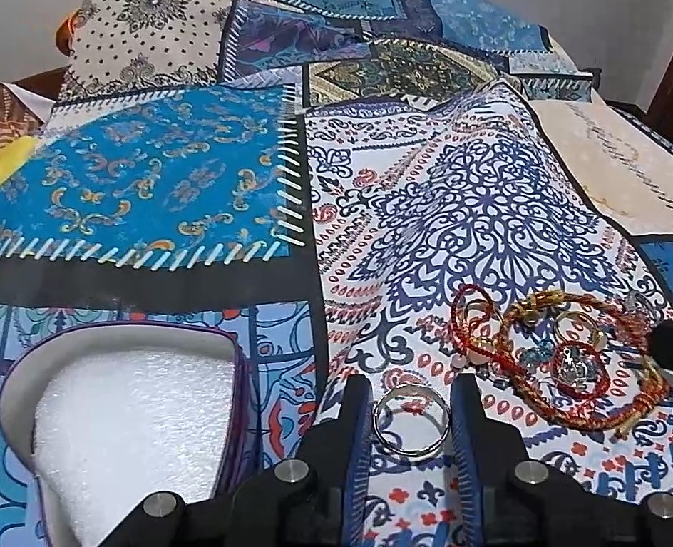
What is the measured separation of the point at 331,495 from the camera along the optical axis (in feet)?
0.246

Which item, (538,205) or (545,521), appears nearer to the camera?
(545,521)

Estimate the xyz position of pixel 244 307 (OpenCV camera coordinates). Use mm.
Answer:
(-43, 16, 201)

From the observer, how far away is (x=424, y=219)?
19.8cm

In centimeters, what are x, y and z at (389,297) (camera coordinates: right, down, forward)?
(2.0, 0.9, 16.2)

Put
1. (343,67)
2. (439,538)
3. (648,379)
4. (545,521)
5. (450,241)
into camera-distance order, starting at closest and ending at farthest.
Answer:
(545,521), (439,538), (648,379), (450,241), (343,67)

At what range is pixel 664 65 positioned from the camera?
154.2 centimetres

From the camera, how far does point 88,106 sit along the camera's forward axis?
445mm

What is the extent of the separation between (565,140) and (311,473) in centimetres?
31.1

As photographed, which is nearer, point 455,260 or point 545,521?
point 545,521

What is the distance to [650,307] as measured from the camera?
155mm

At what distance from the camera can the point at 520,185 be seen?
19.9cm

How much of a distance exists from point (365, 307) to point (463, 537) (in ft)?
0.323

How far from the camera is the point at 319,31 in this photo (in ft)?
1.886

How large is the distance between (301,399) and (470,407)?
84mm

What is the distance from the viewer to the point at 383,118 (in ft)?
0.988

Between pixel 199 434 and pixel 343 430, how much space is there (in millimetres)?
61

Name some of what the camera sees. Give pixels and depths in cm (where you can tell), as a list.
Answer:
- silver ring (409, 418)
- white foam-lined box (126, 411): 13.9 cm
